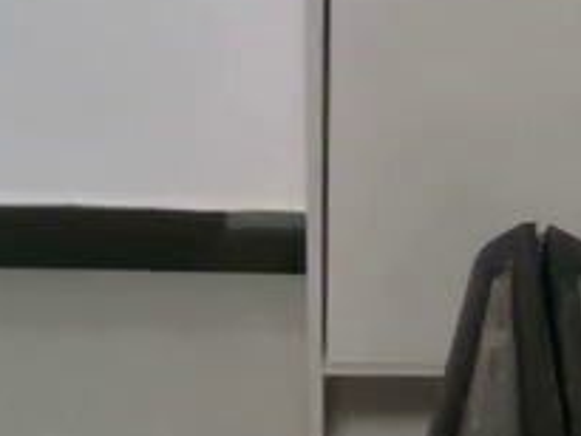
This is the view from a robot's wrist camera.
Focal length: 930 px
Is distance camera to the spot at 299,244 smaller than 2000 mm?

Yep.

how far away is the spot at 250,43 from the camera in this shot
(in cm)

76.5 cm.

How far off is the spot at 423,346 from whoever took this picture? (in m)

0.584 m.

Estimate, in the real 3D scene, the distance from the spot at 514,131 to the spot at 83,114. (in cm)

43.2 cm.

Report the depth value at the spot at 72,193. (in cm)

85.8 cm.

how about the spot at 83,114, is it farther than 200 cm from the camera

Nope.

